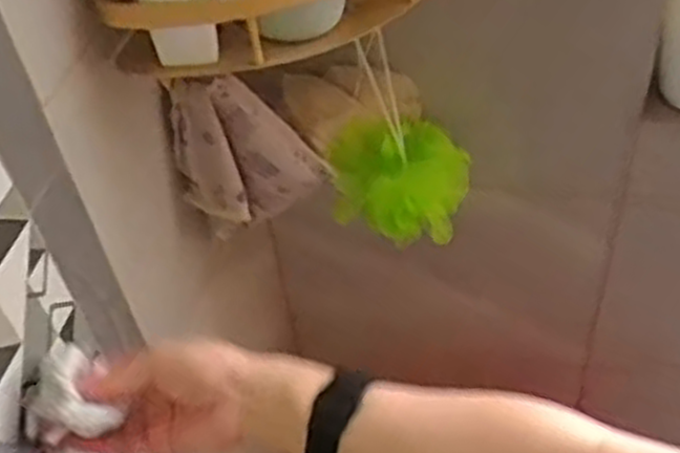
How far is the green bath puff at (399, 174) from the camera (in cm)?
79.4
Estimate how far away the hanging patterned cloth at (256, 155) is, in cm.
71.1
